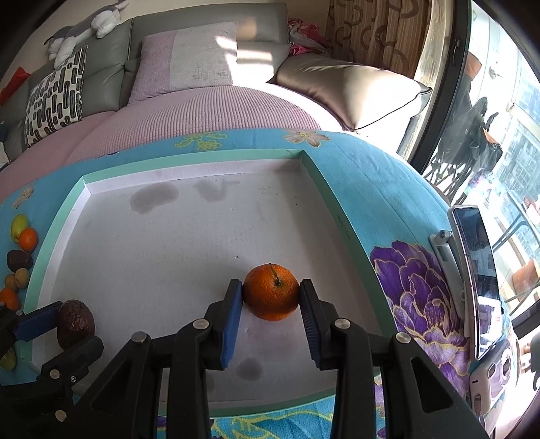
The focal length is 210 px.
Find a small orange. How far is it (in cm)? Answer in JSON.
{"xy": [270, 291], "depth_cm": 11.4}
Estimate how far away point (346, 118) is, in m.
0.42
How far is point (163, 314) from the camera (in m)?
0.13
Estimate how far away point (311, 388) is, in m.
0.10
